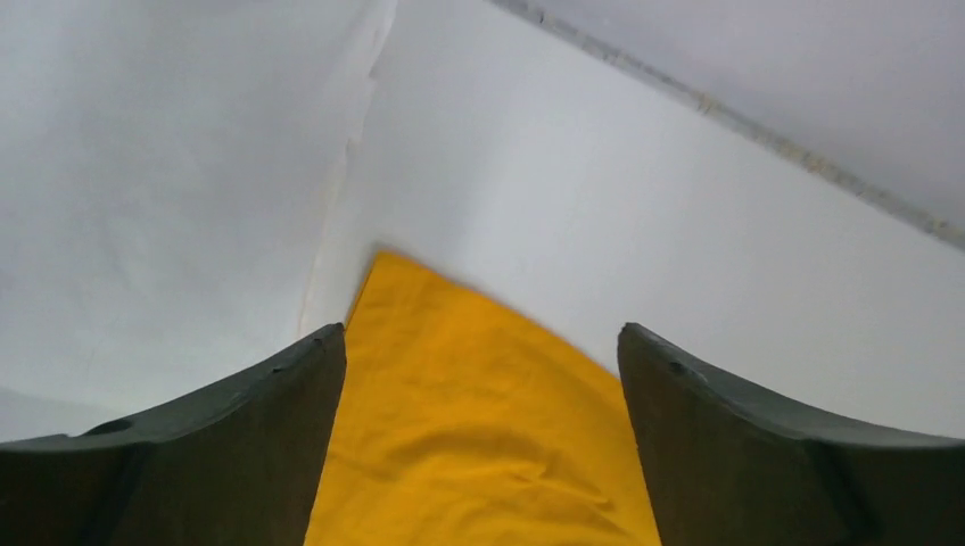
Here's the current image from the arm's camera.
To be level with the orange cloth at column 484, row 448, the gripper must still advance 14mm.
